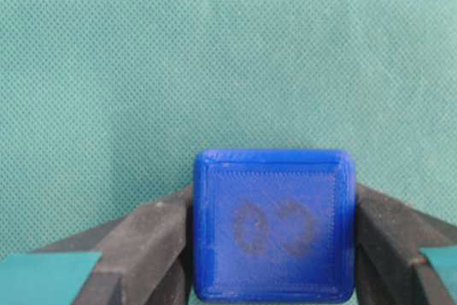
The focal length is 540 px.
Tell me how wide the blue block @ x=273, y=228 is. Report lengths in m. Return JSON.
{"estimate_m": 0.039}
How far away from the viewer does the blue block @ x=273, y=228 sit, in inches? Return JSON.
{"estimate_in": 5.2}
